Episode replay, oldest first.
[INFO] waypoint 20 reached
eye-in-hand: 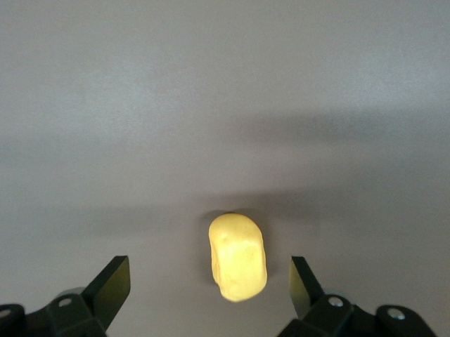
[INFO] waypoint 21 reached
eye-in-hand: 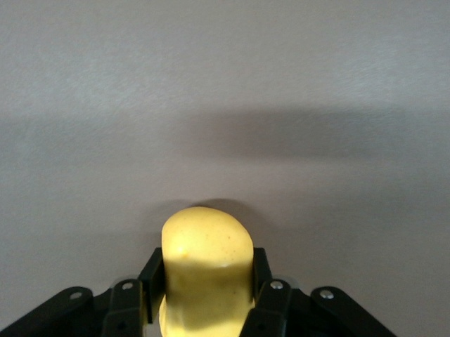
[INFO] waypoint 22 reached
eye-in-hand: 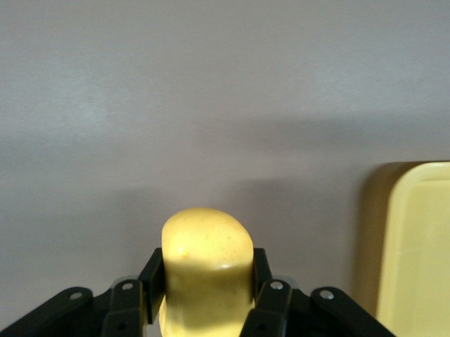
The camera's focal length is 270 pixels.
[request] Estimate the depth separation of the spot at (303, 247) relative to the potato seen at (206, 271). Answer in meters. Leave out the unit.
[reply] 0.133
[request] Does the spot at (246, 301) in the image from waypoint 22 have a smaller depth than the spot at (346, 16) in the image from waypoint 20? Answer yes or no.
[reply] yes
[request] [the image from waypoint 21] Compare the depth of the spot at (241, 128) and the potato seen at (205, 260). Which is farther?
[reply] spot at (241, 128)
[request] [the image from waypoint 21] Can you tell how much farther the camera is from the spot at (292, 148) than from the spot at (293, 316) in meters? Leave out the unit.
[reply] 0.049
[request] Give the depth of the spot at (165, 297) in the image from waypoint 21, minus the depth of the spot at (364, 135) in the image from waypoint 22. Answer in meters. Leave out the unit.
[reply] -0.110
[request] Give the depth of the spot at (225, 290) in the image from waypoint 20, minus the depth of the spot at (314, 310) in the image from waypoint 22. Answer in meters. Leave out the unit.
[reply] 0.131
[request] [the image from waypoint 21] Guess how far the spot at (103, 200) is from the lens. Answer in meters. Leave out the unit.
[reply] 0.162
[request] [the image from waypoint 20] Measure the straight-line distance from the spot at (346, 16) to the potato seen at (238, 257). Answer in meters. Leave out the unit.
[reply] 0.237
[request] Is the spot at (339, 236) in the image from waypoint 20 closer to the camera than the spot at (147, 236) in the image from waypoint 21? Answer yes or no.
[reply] no
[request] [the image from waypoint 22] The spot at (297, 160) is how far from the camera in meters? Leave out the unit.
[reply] 0.249
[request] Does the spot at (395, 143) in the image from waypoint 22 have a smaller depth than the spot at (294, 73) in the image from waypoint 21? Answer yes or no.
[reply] no
